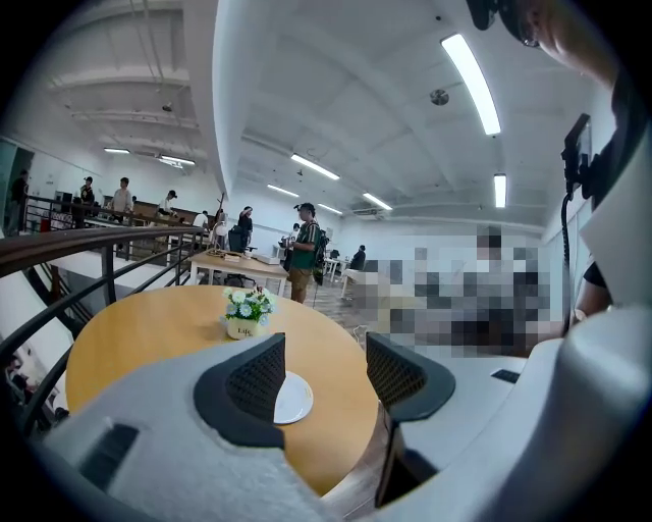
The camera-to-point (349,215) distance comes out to 660 centimeters.
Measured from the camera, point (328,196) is 609 centimeters away.
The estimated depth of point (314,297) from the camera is 329 centimeters.
